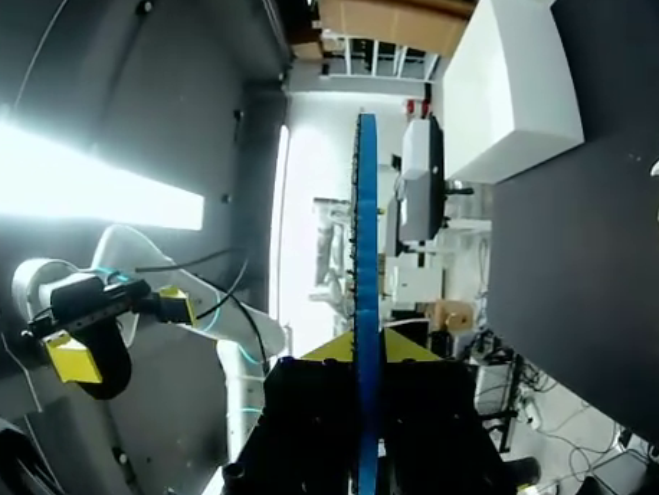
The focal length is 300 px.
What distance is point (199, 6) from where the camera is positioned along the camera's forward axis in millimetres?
2546

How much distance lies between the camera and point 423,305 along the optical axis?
430.1 centimetres

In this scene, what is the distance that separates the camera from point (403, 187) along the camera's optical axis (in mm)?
2353

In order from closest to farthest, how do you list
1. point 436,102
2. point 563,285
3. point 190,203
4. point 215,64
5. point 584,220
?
point 584,220
point 563,285
point 190,203
point 215,64
point 436,102

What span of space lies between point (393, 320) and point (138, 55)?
4700mm

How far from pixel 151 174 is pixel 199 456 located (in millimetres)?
3969

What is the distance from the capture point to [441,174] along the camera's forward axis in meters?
1.52

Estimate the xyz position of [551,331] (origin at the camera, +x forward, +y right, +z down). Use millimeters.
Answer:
(422, 387, 162)

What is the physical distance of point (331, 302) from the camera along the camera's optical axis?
62.46 inches

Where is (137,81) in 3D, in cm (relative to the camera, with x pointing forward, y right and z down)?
(217.2, -191.9, -150.0)

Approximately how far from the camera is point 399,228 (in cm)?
266.8

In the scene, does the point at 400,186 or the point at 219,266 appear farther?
the point at 219,266

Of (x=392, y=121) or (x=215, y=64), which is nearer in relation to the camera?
(x=215, y=64)

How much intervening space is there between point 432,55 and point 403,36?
3.941 ft

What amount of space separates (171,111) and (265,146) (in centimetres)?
201.7

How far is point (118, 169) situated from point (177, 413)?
127.83 inches

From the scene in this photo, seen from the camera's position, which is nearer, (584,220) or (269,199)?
(584,220)

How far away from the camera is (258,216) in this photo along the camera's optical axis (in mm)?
4792

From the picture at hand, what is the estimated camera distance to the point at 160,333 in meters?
2.63

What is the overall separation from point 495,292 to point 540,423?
1368 mm

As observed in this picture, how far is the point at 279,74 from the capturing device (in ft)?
15.16

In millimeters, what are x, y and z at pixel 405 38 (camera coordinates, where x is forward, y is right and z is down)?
(2870, 812, -2443)

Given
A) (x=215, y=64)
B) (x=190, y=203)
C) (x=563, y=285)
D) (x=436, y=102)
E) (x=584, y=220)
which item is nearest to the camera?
(x=584, y=220)
